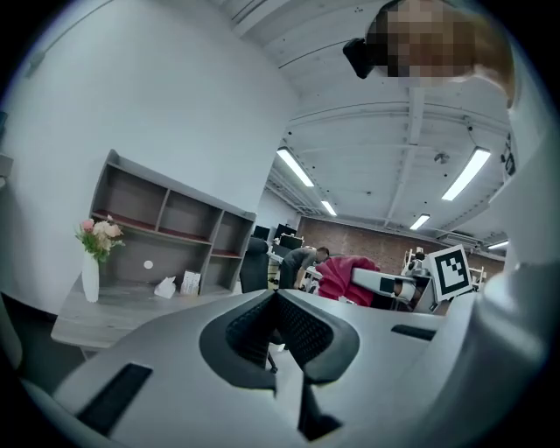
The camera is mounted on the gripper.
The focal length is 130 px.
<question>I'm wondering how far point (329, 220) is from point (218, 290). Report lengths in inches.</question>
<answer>205 in or so.</answer>
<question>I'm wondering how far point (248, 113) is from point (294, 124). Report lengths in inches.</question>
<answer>50 in or so.</answer>
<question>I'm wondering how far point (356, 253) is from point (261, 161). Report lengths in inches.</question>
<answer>199 in or so.</answer>
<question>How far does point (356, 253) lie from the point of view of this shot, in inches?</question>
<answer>183 in, roughly.</answer>
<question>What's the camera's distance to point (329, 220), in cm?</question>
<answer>Looks like 532 cm.</answer>
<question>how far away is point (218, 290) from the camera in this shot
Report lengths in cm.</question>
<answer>83 cm or so.</answer>
